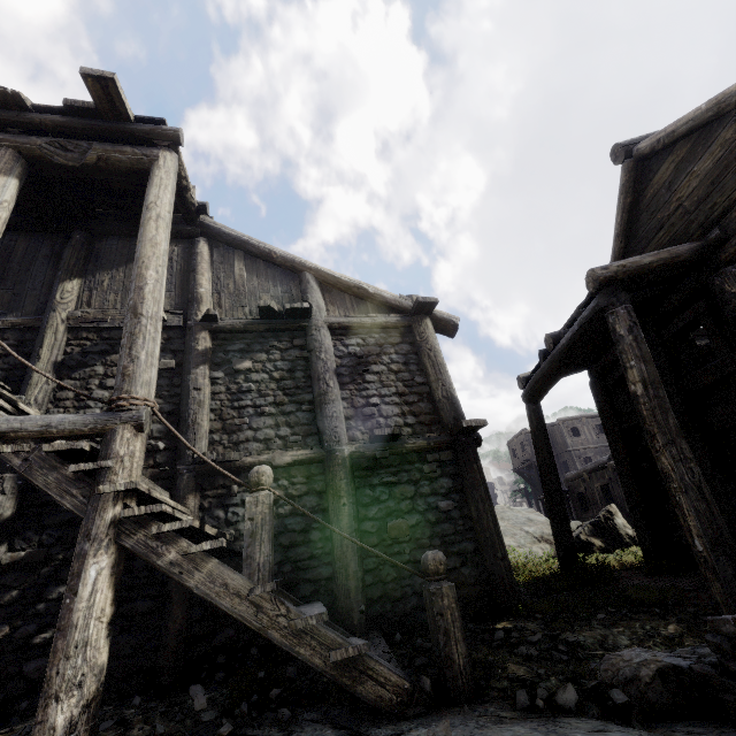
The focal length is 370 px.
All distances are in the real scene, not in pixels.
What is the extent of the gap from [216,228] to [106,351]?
12.1 feet

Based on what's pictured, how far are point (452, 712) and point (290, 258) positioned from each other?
816cm

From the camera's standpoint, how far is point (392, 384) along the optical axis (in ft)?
24.8

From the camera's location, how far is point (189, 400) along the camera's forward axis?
6582mm

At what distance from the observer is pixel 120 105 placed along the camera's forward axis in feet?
20.1

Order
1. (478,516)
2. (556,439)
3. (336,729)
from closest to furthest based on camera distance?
(336,729) → (478,516) → (556,439)

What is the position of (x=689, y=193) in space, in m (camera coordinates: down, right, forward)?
(-3.31, 6.10, 6.98)

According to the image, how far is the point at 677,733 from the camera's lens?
9.30 ft

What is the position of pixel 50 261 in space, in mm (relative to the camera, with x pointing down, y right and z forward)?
(-2189, -6545, 7574)

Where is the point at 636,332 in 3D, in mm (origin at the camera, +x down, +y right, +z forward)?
(-564, 4321, 5922)

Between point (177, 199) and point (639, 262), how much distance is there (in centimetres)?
915

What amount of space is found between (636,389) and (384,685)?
17.3ft

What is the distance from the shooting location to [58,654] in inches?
123

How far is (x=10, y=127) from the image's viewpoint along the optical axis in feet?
20.1

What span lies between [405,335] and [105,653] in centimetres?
678

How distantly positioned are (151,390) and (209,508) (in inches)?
94.3

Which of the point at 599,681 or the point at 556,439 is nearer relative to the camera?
the point at 599,681

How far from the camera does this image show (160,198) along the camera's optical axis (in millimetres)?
5984

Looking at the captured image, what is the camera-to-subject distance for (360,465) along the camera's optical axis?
6594mm

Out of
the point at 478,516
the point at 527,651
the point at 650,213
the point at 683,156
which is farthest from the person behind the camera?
the point at 650,213

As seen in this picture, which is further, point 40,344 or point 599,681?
point 40,344

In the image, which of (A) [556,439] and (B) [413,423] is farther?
(A) [556,439]

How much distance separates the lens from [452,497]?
21.6 ft
